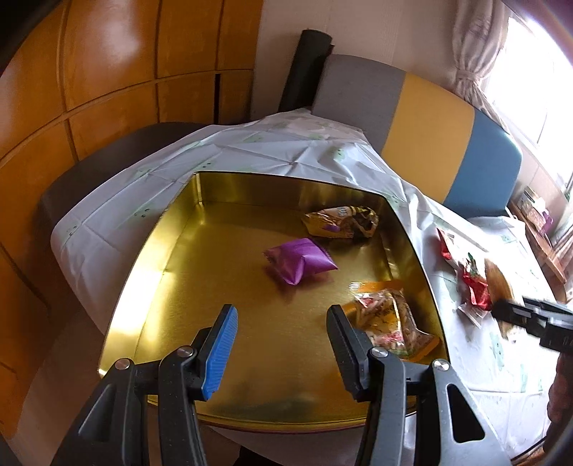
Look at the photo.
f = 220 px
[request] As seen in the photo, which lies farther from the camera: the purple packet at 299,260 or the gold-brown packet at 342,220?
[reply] My answer is the gold-brown packet.
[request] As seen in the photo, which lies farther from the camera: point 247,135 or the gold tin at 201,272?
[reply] My answer is point 247,135.
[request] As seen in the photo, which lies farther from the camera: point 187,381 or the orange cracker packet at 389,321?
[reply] My answer is the orange cracker packet at 389,321.
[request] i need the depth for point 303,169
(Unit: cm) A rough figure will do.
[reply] Around 40 cm.
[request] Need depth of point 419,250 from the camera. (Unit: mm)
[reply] The depth is 300 mm.
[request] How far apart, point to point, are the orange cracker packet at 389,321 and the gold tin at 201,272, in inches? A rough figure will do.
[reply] It's about 8 in.
